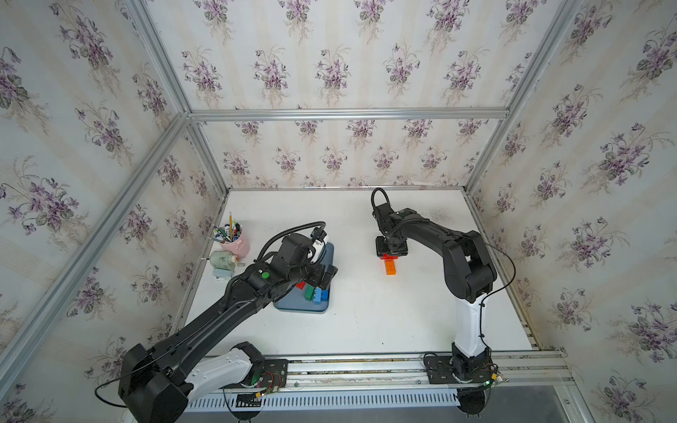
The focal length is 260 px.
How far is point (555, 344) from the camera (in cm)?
80.7
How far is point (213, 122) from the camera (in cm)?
101.1
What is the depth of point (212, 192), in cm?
119.6
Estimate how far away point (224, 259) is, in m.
0.90
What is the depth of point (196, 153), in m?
1.06
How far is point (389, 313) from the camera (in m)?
0.86
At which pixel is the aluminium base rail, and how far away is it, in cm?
(377, 382), 73.8 cm
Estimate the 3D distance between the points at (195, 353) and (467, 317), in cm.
55.8
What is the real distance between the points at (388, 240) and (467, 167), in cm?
64.7
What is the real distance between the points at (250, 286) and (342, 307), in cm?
44.4
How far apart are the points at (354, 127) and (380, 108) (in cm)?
12.5
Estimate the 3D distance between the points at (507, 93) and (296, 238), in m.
0.93
